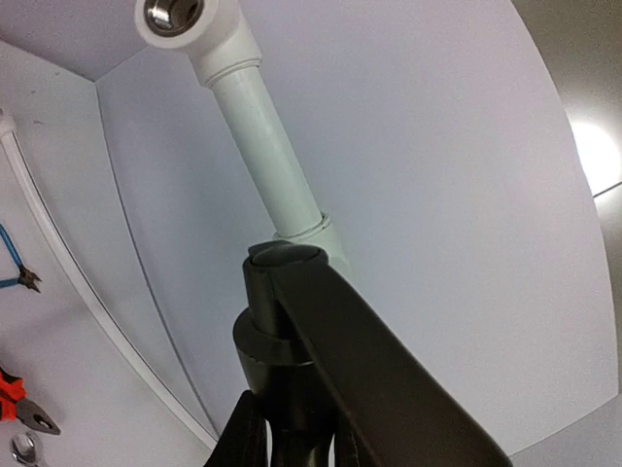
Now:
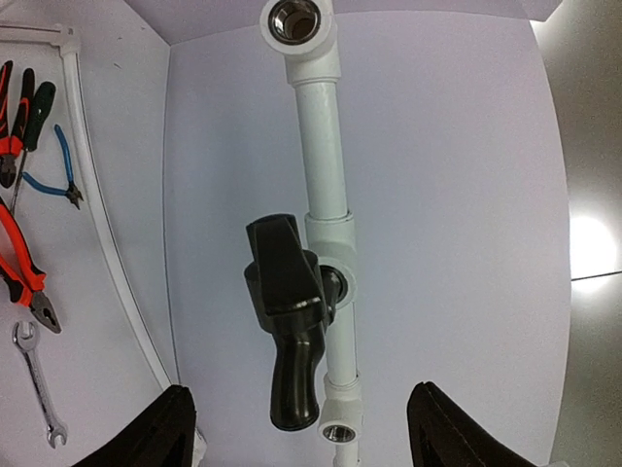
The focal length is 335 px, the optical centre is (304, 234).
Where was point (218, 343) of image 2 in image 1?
[240, 378]
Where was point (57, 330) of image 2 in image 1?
[57, 431]
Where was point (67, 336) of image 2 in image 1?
[71, 431]
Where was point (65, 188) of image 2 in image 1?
[16, 275]
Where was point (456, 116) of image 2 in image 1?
[420, 56]
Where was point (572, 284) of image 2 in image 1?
[595, 201]
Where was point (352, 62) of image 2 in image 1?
[288, 33]
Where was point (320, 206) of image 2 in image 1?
moved
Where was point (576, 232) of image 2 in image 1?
[583, 144]
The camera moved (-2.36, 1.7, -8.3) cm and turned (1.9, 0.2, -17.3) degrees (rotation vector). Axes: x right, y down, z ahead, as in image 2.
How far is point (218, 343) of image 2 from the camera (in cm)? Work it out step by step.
Match in image 1: (240, 378)
Lens distortion: too large to triangulate
Depth by eye ≈ 68.8 cm
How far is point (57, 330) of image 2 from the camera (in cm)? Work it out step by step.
Match in image 1: (57, 431)
Lens distortion: too large to triangulate
Depth by eye ≈ 34.6 cm
